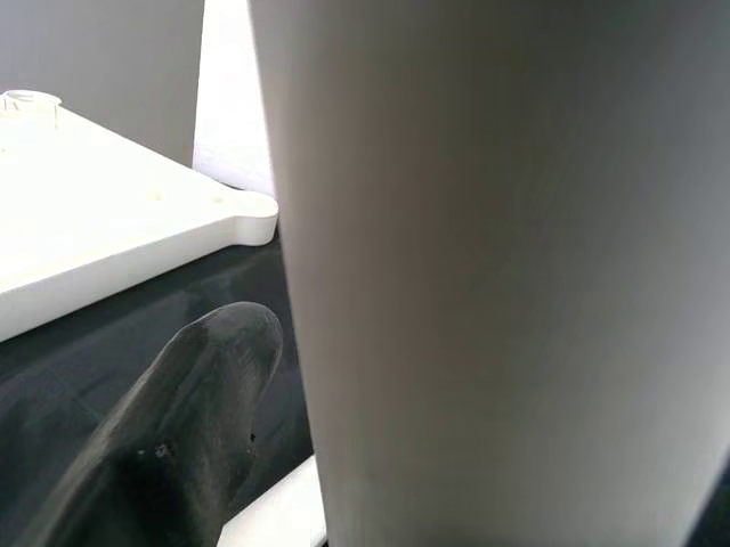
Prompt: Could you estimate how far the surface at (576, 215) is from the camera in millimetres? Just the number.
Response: 42

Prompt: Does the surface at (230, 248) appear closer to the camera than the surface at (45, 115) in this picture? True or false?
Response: True.

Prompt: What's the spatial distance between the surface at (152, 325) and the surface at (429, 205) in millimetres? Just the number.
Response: 290

